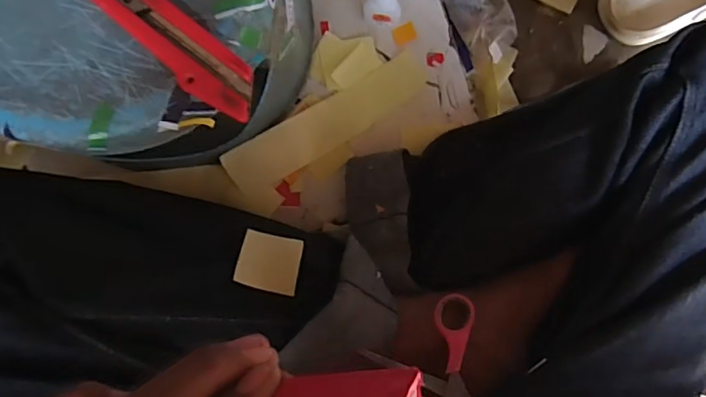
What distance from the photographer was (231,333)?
14.80 inches

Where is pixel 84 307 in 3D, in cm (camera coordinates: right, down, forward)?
(-16.5, 6.8, 35.5)

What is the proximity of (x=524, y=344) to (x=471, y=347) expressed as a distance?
3.9 cm

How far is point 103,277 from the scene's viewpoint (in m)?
0.370

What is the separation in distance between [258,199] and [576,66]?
0.382 meters

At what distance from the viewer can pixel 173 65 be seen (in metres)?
0.315

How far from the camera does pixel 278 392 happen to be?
0.186m

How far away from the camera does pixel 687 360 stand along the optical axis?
351 millimetres

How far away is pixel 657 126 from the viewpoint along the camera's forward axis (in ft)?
1.179

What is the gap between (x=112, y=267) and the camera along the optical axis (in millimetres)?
376

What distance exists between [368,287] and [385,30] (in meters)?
0.241

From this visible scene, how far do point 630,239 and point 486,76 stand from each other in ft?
0.922

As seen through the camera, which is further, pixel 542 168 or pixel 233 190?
pixel 233 190

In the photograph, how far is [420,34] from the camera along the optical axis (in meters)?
0.478

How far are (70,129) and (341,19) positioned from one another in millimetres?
251

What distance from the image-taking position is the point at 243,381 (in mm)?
187

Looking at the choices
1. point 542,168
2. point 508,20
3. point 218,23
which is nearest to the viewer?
point 218,23

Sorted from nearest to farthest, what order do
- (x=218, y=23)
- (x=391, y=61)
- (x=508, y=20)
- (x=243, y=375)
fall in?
(x=243, y=375) → (x=218, y=23) → (x=391, y=61) → (x=508, y=20)

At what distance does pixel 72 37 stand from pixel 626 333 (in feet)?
1.324

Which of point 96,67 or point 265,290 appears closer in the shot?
point 96,67

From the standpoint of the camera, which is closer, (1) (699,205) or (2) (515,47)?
(1) (699,205)

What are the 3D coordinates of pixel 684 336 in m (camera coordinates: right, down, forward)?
(0.238, 0.099, 0.346)

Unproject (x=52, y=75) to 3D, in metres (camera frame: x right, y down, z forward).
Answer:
(-0.173, -0.073, 0.331)
